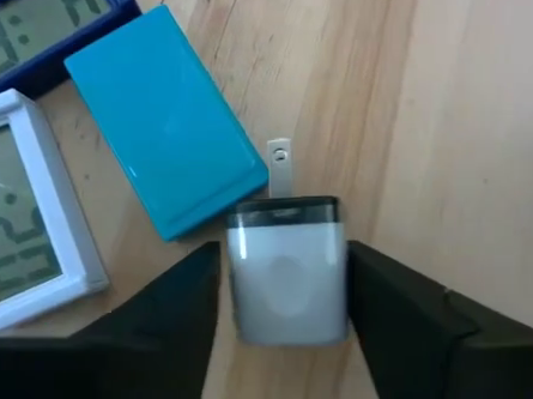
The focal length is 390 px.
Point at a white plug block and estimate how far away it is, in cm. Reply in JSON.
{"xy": [284, 266], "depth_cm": 9.1}
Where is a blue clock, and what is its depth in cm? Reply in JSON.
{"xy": [19, 22], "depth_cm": 11.6}
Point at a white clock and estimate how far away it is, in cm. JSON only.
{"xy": [13, 212], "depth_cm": 10.7}
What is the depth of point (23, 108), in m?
0.109
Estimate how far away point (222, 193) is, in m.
0.106
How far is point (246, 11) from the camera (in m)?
0.130
